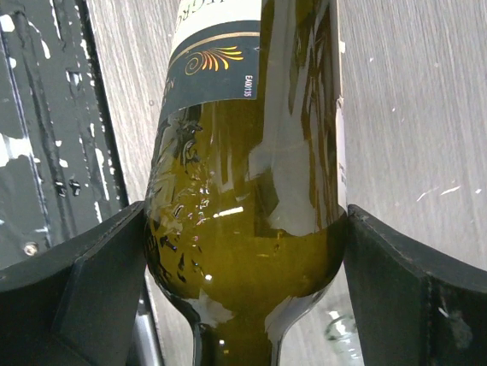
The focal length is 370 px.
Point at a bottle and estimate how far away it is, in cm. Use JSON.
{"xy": [247, 205], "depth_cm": 10.5}
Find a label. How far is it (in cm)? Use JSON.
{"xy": [214, 47], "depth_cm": 12.5}
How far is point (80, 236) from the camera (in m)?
0.105
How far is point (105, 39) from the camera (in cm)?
28.6
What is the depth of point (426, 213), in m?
0.314
